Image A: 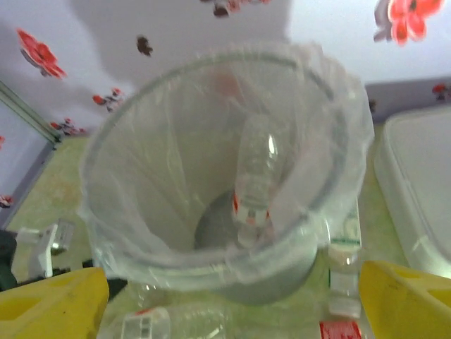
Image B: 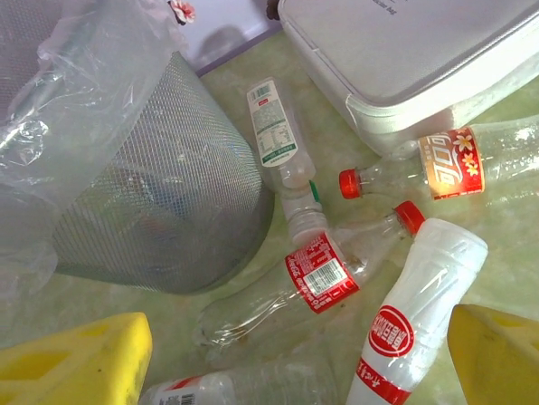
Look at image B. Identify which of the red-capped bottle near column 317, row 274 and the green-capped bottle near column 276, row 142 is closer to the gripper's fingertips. red-capped bottle
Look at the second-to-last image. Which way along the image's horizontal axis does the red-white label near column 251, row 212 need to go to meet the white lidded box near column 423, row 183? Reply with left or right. right
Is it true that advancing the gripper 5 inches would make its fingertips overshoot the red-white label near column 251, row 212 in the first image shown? no
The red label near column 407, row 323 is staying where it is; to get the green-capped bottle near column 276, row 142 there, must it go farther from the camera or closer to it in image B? closer
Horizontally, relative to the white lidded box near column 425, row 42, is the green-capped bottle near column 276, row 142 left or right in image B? left
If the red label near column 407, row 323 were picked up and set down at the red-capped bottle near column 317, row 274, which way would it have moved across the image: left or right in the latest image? left
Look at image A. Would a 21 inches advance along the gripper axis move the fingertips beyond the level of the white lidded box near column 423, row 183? yes
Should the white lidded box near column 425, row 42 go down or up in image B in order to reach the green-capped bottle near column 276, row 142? down
